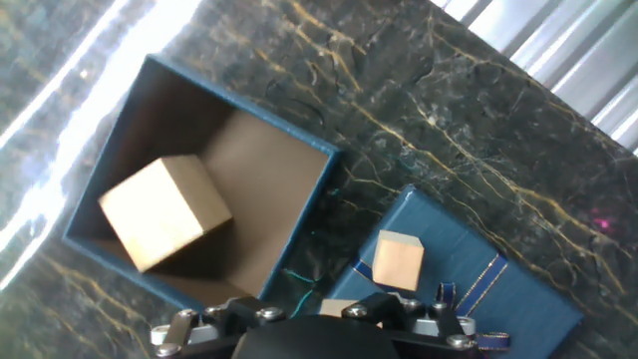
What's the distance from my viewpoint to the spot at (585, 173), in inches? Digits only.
13.5
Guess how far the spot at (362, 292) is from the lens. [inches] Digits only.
13.2
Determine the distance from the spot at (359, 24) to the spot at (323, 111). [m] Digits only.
0.073
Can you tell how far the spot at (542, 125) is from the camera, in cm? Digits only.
34.4
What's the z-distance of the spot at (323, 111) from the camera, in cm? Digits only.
36.2
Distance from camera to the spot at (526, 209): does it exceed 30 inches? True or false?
False
